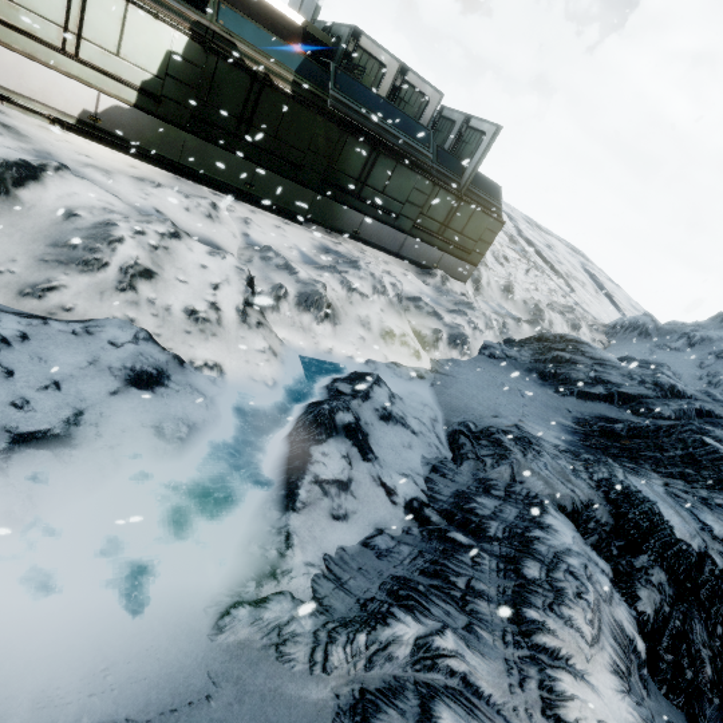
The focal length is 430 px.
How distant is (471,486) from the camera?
6.61 m

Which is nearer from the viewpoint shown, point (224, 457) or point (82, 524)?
point (82, 524)

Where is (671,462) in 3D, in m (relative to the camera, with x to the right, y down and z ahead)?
(5.74, 1.89, 7.96)

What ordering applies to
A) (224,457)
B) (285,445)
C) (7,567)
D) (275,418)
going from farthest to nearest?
(275,418), (285,445), (224,457), (7,567)

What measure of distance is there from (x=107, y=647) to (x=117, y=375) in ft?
10.3

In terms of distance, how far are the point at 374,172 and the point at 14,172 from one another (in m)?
8.91

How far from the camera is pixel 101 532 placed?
4.00 meters

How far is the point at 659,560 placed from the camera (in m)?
5.73

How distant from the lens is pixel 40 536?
3.67 meters

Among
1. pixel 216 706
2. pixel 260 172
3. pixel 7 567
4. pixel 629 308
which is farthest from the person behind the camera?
pixel 629 308

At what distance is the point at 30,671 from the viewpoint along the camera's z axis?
2.85 m

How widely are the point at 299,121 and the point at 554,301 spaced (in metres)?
19.3

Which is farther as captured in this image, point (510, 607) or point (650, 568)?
point (650, 568)

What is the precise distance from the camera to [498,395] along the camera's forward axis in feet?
34.7

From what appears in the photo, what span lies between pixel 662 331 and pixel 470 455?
77.6 ft

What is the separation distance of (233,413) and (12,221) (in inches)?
168

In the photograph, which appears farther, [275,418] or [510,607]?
[275,418]

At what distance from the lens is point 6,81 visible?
8.77m

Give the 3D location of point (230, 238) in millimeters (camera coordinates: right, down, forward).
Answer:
(-2983, -2760, 9871)

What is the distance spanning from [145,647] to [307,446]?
293cm

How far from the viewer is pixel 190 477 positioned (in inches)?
197

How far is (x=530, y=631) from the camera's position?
3840 millimetres

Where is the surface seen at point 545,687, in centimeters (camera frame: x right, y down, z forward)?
(150, 267, 339)
